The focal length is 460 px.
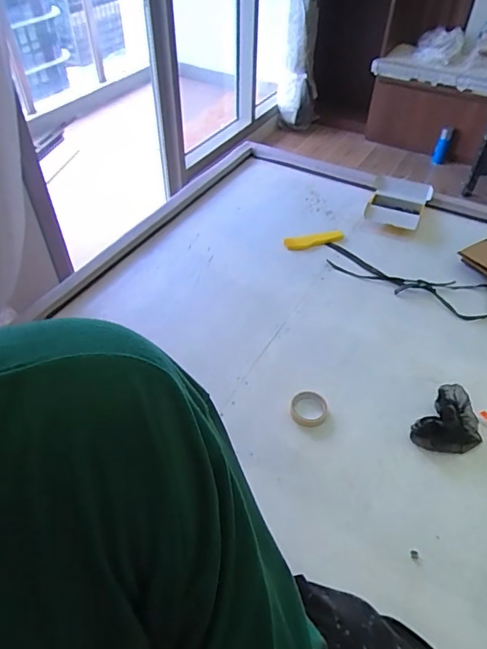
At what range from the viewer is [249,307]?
1397 millimetres

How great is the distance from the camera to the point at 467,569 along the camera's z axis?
0.89m

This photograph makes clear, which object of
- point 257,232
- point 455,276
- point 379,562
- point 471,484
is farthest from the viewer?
point 257,232

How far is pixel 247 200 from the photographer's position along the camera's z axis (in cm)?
182.5

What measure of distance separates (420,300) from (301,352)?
16.74 inches

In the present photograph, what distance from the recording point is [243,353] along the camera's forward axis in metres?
1.27

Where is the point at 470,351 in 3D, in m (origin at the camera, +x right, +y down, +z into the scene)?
(0.625, 0.074, 1.273)

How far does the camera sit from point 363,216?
1687 millimetres

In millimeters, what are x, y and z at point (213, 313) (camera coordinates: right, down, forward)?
(-88, -33, 1373)

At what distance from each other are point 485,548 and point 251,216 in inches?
49.82

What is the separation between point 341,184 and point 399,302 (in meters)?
0.66

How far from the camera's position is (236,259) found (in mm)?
1550

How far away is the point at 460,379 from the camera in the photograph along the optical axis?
3.920 feet

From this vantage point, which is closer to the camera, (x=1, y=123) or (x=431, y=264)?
(x=1, y=123)

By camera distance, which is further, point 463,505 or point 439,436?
point 439,436

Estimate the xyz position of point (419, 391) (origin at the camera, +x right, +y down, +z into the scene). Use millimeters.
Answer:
(446, 170, 1174)

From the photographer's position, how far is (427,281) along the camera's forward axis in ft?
4.75

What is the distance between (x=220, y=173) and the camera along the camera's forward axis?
6.282 ft

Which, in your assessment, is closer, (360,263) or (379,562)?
(379,562)

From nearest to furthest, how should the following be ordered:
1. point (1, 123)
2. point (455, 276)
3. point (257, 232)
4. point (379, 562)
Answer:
point (379, 562) < point (1, 123) < point (455, 276) < point (257, 232)

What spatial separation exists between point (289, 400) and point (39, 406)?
100.8 centimetres

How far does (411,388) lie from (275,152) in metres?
1.32
